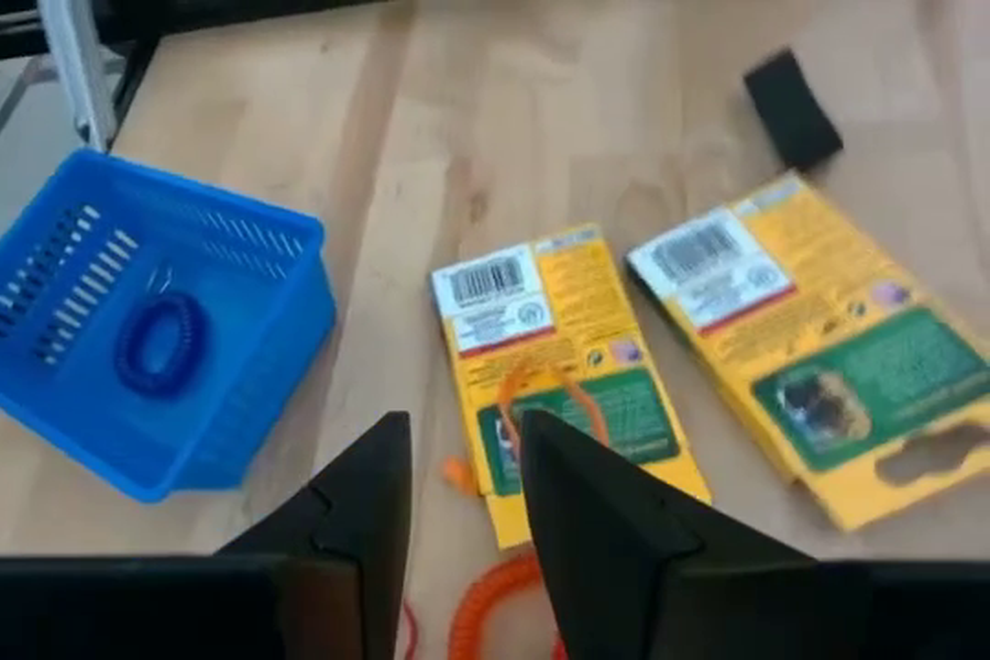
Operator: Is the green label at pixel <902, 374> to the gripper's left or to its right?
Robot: Right
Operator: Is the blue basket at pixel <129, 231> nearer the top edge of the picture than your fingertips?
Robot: Yes
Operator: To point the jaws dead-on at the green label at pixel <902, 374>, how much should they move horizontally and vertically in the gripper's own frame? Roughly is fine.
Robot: Right 14 centimetres and down 2 centimetres
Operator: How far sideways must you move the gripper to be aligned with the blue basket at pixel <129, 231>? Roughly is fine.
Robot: Left 15 centimetres
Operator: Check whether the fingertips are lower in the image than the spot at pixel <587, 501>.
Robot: No
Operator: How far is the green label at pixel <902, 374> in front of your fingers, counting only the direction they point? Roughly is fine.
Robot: 7 centimetres
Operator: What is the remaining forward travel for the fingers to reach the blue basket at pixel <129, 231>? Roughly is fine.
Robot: 20 centimetres
